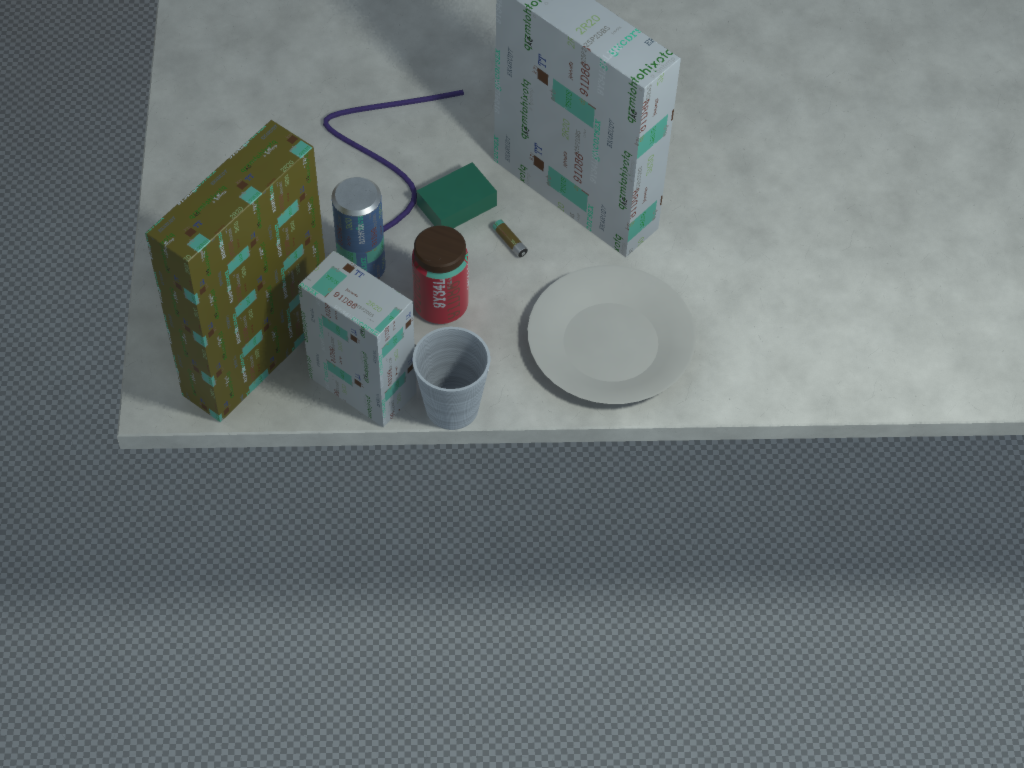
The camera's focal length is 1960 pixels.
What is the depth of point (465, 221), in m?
2.241
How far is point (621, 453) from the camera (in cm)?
304.8
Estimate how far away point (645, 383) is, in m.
2.113
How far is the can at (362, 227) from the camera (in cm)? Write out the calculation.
Actual size ≈ 5.2 cm
Endpoints: (334, 229), (382, 226)
Size in the image = √((382 − 334)² + (229 − 226)²) = 48 px
Depth = focal length × actual size / size in the image = 1960 × 5.2 / 48 = 212.3 cm
